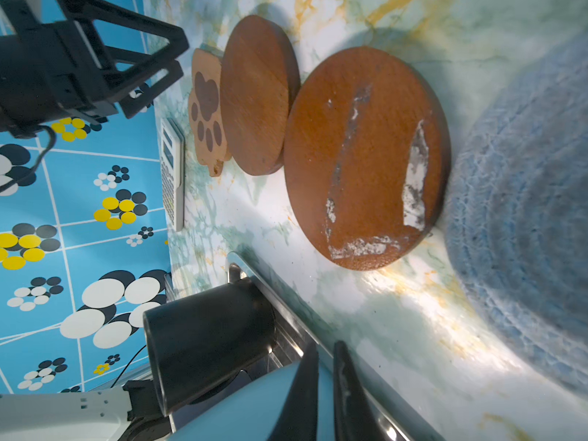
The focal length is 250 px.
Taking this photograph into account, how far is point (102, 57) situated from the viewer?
19.9cm

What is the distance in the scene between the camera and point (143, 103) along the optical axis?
0.963 ft

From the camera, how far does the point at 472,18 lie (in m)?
0.08

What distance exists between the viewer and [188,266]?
509mm

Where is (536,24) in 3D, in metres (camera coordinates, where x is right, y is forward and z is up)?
(0.079, 0.069, 0.060)

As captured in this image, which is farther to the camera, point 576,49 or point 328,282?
point 328,282

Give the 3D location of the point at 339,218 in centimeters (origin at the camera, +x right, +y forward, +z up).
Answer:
(2.7, 14.1, 0.1)

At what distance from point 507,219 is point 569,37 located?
0.06 metres

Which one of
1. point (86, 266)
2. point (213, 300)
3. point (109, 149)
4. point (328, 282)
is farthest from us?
point (86, 266)

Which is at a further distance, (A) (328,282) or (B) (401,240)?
(A) (328,282)

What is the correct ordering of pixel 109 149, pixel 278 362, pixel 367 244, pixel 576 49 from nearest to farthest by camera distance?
pixel 576 49 < pixel 367 244 < pixel 278 362 < pixel 109 149

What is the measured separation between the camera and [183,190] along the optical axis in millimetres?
438

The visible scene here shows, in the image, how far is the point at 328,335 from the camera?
188 mm

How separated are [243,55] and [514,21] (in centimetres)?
17.4

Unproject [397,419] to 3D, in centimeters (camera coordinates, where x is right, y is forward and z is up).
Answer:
(6.4, 14.7, -11.4)

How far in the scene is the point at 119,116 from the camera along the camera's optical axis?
556 mm

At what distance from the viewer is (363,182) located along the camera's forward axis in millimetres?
123

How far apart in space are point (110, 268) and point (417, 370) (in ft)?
2.42

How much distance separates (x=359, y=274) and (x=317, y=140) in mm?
81

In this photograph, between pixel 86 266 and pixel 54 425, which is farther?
pixel 86 266

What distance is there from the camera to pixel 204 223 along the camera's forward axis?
1.262ft

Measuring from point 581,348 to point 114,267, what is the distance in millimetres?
801

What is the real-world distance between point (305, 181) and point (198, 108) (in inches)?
8.36
